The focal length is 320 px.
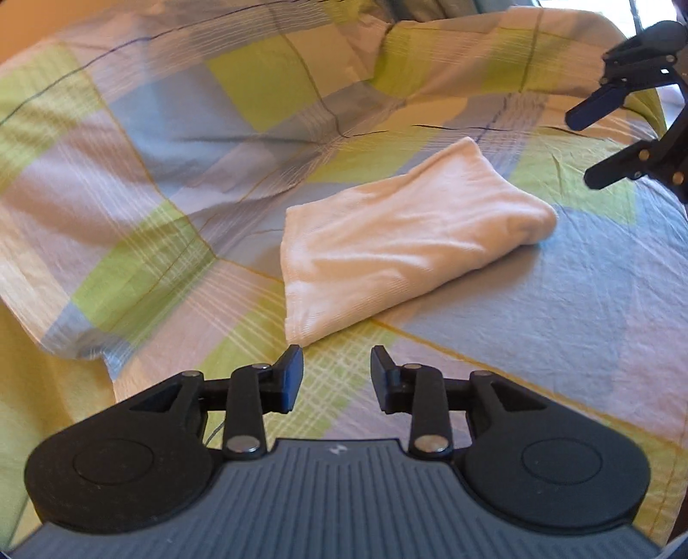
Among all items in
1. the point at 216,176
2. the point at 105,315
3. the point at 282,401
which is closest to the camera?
the point at 282,401

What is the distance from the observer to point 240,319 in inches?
11.48

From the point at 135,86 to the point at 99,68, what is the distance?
0.06 meters

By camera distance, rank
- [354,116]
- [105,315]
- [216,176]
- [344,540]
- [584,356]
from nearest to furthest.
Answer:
[344,540], [584,356], [105,315], [216,176], [354,116]

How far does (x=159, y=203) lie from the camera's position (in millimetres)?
322

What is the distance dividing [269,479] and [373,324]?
0.607ft

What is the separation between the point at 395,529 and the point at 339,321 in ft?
0.64

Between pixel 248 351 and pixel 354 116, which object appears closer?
pixel 248 351

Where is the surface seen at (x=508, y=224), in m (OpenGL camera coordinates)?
(0.124, 0.037, -0.210)

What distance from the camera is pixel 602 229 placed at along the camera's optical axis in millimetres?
196

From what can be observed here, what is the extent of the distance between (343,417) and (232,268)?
240 mm

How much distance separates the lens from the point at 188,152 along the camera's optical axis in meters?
0.34

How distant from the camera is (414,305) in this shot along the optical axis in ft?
0.75

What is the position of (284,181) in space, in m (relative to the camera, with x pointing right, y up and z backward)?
(-0.081, 0.141, -0.464)

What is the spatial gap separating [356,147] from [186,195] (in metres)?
0.28

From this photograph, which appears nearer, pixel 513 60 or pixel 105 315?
pixel 105 315

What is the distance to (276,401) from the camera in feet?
0.30

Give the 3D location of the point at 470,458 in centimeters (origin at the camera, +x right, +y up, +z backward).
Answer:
(2.7, -3.7, -5.3)

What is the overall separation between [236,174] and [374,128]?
273mm

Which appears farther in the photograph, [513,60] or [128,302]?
[513,60]

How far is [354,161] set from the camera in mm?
454

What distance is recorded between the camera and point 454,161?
1.012ft

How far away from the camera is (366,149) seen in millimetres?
475
